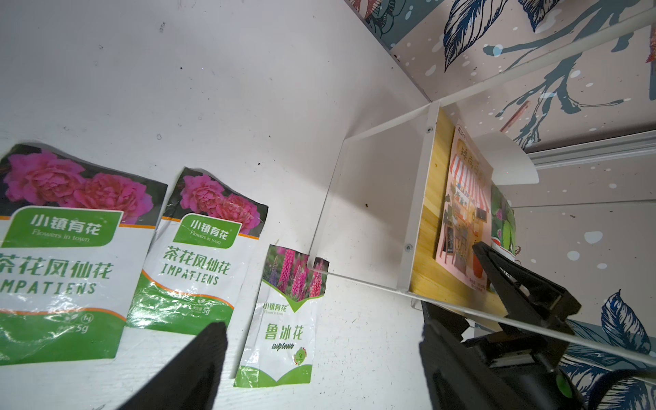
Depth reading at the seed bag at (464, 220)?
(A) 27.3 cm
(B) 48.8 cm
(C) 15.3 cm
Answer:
(A) 27.3 cm
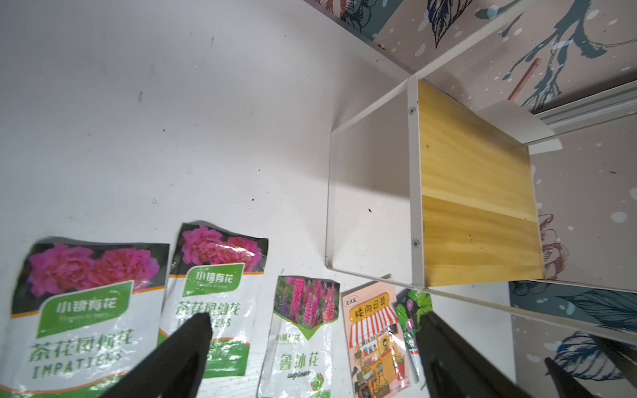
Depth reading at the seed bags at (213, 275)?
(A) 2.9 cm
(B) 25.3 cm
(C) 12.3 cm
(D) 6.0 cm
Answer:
(B) 25.3 cm
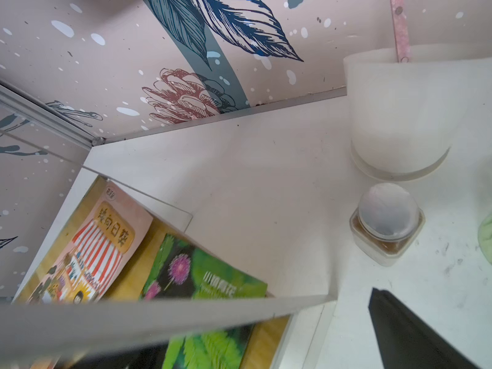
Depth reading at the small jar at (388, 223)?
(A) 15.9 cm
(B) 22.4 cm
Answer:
(A) 15.9 cm
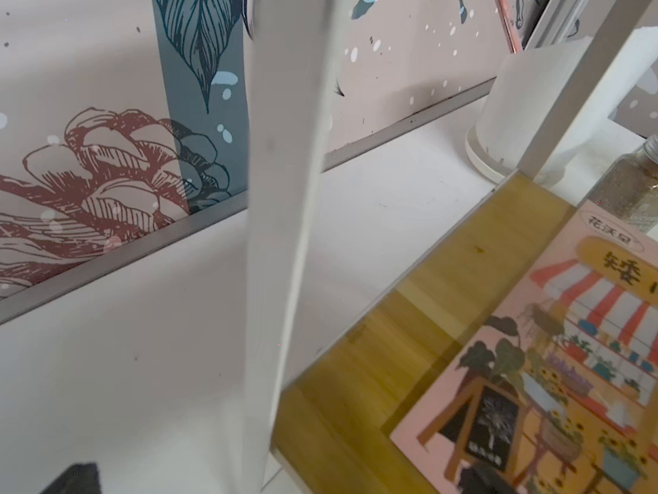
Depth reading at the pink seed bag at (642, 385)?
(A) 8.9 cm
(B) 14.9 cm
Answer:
(B) 14.9 cm
